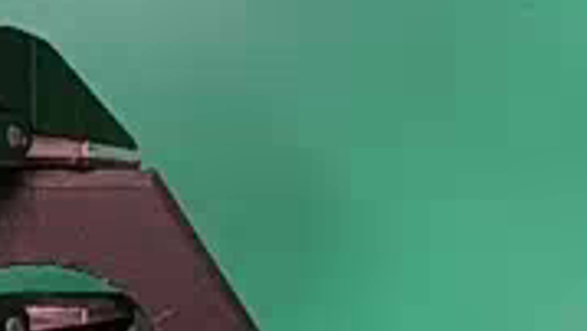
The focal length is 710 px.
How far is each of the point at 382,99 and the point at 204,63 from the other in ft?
0.236

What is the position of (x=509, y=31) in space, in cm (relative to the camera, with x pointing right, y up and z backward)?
(9.6, 6.0, -31.1)

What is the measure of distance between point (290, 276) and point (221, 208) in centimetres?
3.8

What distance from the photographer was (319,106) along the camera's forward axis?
10.98 inches

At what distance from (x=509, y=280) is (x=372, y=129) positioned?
0.101 m

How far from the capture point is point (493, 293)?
0.315 m

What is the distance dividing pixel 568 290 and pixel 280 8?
19.3 cm

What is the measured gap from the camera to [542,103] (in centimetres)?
32.0

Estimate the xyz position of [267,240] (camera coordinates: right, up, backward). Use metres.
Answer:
(-0.009, -0.029, -0.273)

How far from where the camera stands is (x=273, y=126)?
27.3 centimetres

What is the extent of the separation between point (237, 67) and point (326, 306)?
98 mm

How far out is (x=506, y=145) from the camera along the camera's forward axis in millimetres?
313

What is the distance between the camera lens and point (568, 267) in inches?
13.05

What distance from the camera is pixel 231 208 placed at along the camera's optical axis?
26.8 centimetres

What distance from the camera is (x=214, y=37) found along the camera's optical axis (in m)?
0.263

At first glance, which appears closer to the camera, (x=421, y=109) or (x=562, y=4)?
(x=421, y=109)

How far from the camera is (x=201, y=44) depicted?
262 millimetres

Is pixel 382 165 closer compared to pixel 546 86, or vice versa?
pixel 382 165

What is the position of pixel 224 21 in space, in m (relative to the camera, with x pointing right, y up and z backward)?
(-0.023, 0.050, -0.264)

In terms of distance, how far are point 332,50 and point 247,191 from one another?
6.4cm

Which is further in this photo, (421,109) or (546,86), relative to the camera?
(546,86)
